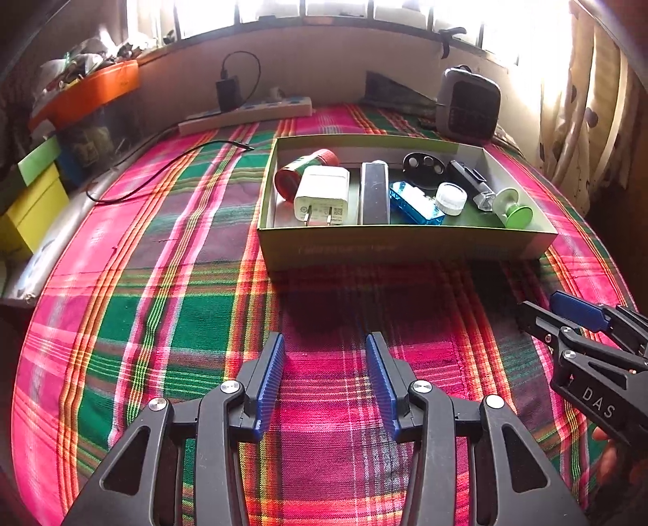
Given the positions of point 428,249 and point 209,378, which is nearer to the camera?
point 209,378

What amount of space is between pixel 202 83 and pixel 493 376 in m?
0.654

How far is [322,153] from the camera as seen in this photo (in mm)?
201

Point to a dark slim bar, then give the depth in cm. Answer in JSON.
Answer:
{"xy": [374, 192], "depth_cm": 17.1}

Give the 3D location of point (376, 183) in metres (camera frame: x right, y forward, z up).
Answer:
(0.039, 0.175, 0.069)

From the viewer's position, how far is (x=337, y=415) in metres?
0.104

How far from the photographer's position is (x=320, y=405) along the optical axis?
4.25 inches

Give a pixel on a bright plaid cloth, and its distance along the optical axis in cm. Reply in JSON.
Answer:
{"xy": [161, 283], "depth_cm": 15.3}

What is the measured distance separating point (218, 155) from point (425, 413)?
13.51 inches

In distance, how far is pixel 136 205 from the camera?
220 millimetres

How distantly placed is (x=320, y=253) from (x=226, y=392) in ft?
0.311

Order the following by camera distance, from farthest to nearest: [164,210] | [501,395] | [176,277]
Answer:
[164,210]
[176,277]
[501,395]

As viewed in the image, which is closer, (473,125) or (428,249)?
(428,249)

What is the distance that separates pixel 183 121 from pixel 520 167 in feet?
2.088

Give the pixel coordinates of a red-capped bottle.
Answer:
(299,172)

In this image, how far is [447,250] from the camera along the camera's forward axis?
5.97 inches

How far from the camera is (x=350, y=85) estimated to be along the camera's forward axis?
42.3 cm

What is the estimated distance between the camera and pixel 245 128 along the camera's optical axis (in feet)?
1.169

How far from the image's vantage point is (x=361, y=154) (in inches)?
9.26

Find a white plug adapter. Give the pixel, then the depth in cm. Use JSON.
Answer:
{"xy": [321, 194], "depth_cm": 14.4}

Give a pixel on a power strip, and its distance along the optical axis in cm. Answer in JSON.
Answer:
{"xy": [247, 115], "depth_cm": 36.6}

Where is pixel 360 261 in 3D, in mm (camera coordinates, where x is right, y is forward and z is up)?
(23, 155, 8)
